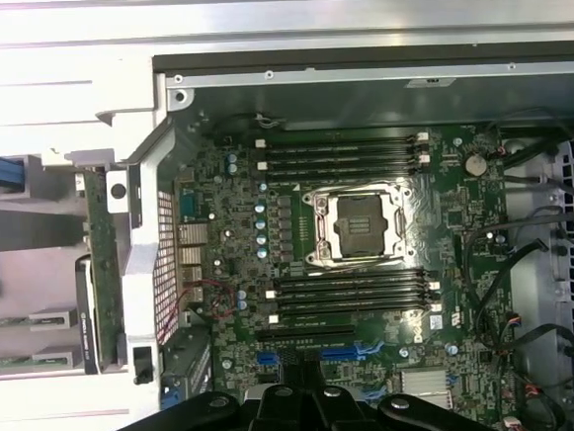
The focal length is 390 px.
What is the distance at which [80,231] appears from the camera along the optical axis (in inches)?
14.37

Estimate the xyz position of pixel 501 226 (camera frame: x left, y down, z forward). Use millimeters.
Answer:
(-191, 10, 347)

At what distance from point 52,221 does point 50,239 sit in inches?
0.62

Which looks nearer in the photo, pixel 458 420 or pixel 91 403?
pixel 458 420

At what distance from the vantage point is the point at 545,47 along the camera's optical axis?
222 mm

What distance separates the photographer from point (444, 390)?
1.173 ft

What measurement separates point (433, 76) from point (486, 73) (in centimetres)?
3.1

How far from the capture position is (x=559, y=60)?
0.22 meters

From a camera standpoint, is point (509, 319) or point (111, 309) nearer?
point (111, 309)

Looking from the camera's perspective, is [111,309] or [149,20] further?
[149,20]

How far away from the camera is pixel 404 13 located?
0.40m

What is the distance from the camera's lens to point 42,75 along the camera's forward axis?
377mm

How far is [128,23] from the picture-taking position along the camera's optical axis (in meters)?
0.38

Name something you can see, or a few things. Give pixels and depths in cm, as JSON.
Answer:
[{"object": "processor socket", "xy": [355, 224], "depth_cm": 36.2}, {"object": "upright board", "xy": [98, 265], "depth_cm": 30.0}]

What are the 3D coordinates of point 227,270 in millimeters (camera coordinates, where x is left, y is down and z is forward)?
(55, 50, 357)

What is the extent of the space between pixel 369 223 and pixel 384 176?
0.153ft

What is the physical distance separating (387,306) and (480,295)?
0.293 ft

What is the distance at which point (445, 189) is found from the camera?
37.0 centimetres
